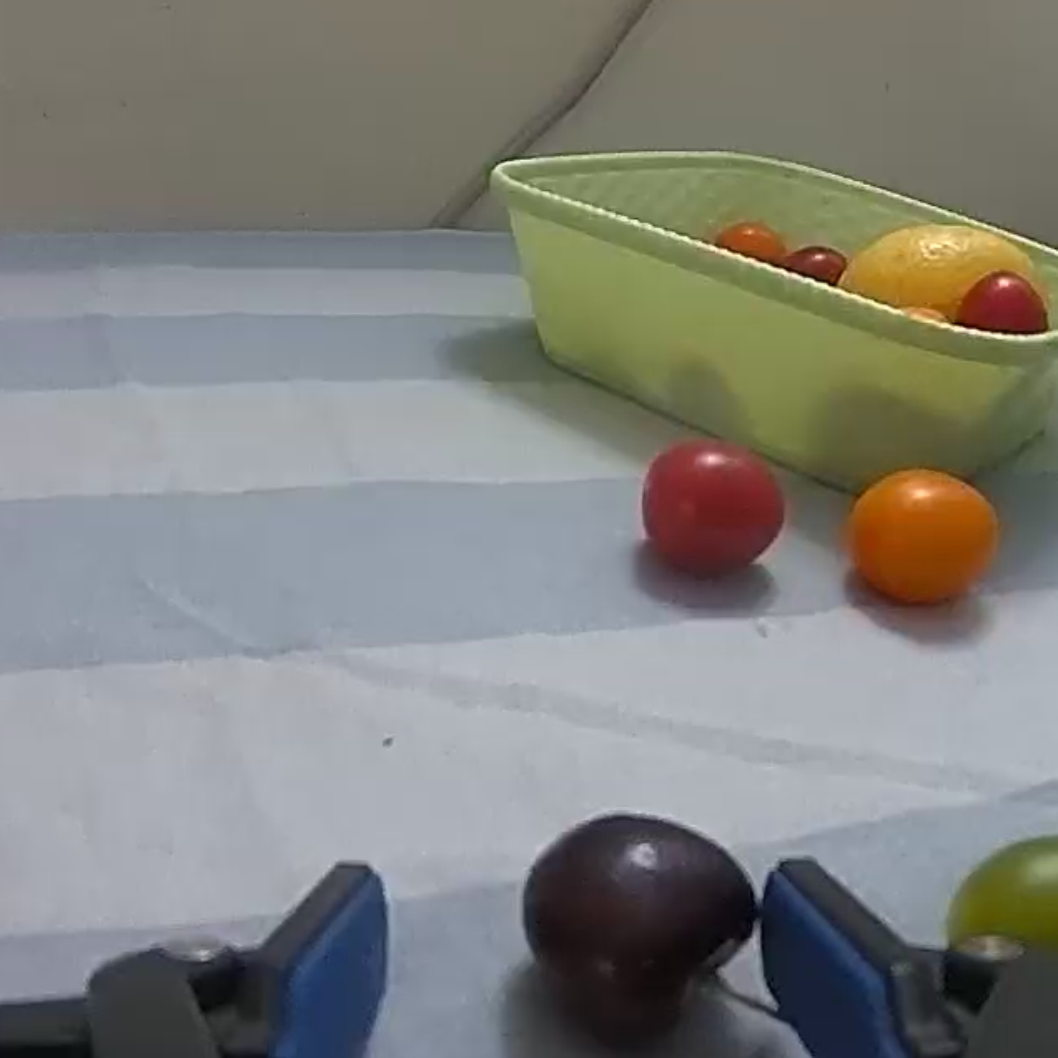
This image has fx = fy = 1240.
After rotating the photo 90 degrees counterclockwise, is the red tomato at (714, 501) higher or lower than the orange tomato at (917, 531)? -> lower
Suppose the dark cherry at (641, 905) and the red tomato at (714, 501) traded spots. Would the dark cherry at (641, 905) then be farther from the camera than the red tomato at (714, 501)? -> yes
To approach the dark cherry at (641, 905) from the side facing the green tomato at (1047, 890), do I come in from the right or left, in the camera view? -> right
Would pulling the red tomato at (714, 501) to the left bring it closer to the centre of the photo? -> yes
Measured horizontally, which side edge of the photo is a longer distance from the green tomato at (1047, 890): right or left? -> left
